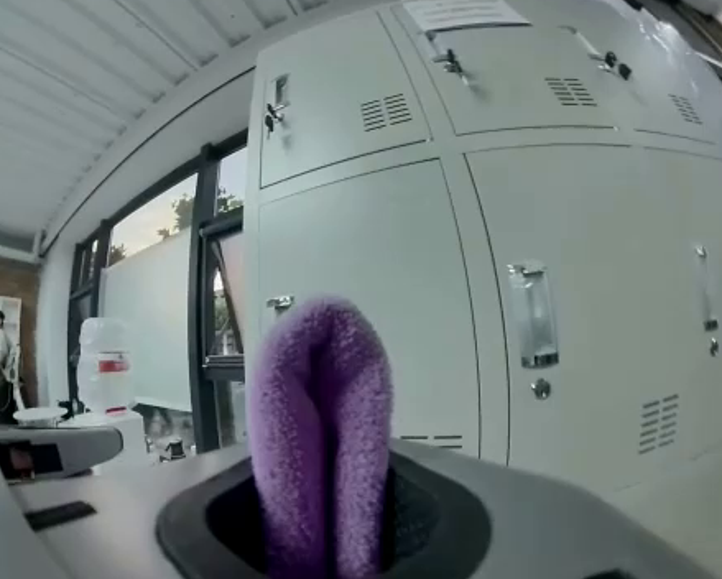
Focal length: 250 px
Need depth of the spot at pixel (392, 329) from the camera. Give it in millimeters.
273 mm
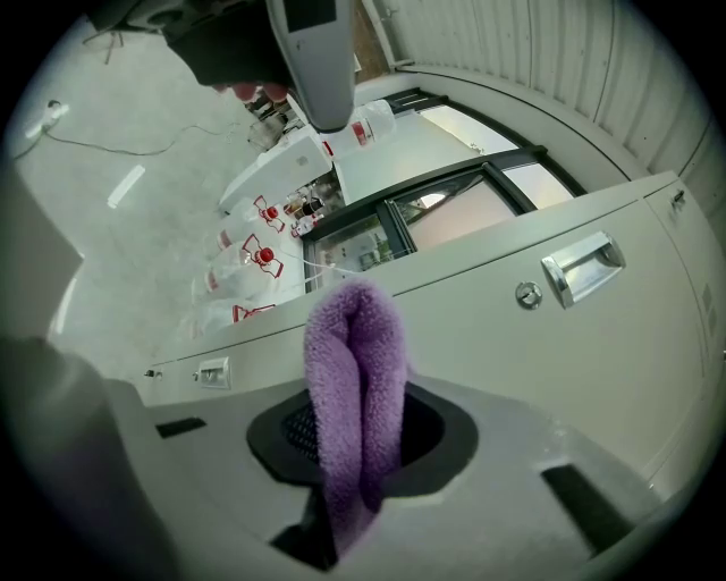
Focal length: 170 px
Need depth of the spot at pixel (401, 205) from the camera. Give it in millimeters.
1168 mm
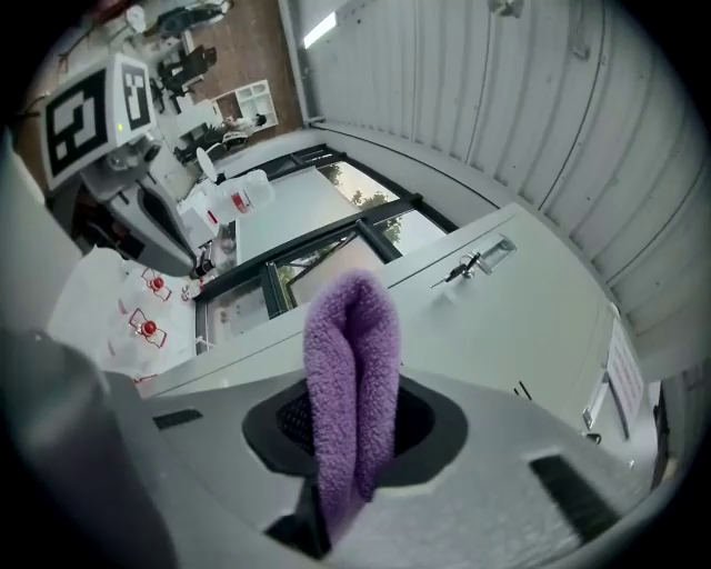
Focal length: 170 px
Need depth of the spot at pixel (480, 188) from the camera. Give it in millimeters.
1017 mm
